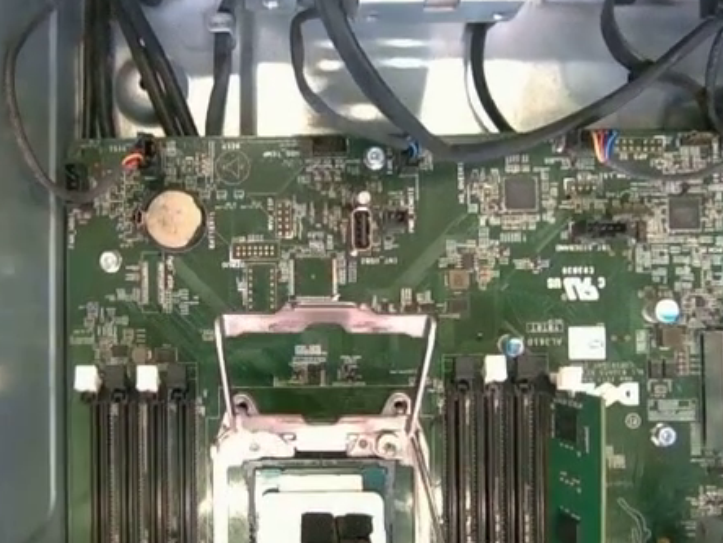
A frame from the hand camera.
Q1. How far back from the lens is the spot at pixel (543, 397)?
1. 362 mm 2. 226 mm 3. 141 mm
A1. 2

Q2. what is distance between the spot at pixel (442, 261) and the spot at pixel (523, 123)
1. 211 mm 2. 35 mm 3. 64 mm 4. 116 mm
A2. 3

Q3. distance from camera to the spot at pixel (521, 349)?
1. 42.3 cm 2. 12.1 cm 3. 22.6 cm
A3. 3

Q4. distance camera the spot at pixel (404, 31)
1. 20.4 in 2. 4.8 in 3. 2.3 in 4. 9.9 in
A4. 4

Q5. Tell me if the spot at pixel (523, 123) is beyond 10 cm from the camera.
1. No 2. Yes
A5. 2

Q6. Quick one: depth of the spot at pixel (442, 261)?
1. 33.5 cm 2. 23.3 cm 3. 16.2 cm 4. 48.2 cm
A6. 2

